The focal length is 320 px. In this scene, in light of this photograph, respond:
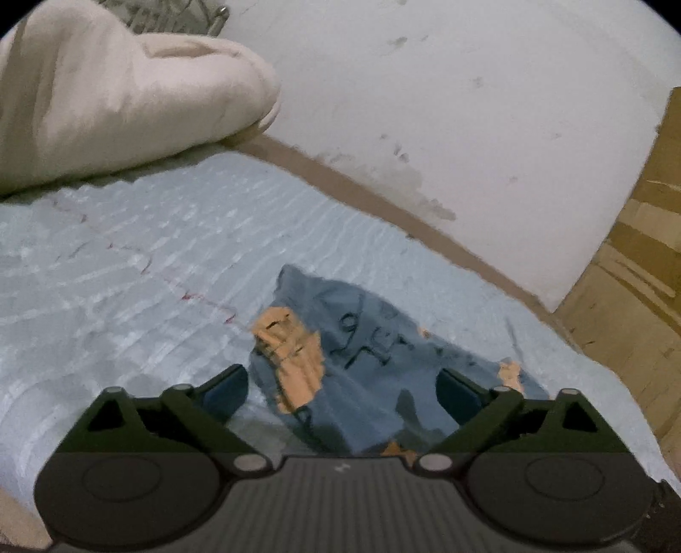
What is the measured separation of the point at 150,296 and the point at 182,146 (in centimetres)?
31.7

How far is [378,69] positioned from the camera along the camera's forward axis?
116.1 centimetres

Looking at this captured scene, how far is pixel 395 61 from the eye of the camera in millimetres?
1132

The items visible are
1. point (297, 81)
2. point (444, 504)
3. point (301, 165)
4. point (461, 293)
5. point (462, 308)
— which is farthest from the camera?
point (297, 81)

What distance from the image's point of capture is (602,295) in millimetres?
1101

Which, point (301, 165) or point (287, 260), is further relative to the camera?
point (301, 165)

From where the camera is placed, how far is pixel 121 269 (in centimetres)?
16.9

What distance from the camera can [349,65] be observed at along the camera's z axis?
117.5 centimetres

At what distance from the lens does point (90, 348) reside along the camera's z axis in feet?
0.353

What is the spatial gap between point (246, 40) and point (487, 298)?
5.377 feet

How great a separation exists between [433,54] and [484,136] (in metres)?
0.451

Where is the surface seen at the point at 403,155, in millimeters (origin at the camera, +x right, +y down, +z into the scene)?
(267, -623, 1311)

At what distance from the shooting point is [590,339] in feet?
3.515

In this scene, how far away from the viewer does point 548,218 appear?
1.272 m

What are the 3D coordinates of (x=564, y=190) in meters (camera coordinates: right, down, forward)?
(1.070, -0.500, 1.200)

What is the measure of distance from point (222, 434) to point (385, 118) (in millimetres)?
1458

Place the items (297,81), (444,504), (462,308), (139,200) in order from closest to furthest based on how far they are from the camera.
(444,504) → (139,200) → (462,308) → (297,81)

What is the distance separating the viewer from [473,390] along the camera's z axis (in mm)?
106

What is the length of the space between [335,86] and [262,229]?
126.5cm

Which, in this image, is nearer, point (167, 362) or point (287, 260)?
point (167, 362)

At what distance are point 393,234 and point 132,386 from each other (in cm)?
53.0

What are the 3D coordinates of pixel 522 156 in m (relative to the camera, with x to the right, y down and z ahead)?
(0.827, -0.632, 1.193)

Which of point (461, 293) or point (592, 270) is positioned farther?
point (592, 270)
